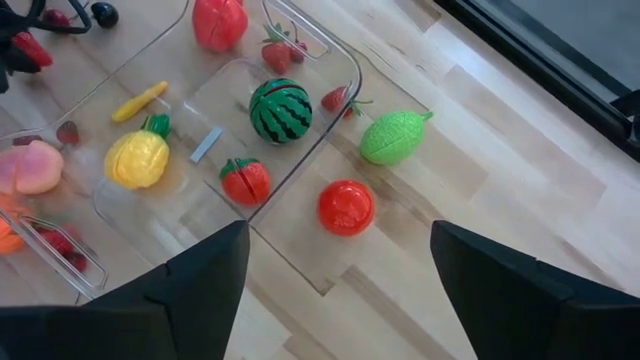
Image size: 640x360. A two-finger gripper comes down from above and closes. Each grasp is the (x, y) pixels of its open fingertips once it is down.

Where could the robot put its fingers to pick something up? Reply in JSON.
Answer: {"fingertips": [[315, 185], [369, 238]]}

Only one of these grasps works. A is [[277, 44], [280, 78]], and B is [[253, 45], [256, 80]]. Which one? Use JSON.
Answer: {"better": "A", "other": "misses"}

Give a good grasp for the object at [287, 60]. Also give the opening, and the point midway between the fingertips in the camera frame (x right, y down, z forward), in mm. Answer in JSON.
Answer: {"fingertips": [[256, 45], [300, 70]], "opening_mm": 59, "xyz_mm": [-47, -136, 369]}

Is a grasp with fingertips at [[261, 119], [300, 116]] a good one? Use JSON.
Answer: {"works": false, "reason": "too_narrow"}

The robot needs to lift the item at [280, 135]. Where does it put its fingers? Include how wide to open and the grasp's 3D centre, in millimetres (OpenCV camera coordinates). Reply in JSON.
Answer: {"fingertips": [[240, 120], [321, 115]], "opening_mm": 81, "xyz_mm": [-38, -61, 327]}

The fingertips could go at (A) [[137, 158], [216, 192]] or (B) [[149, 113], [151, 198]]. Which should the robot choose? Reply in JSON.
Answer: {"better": "B", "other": "finger_hits_object"}

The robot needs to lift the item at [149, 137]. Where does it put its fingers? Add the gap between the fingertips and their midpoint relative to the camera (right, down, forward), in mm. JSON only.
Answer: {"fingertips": [[105, 150], [187, 156]], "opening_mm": 80, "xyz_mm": [-170, -24, 319]}

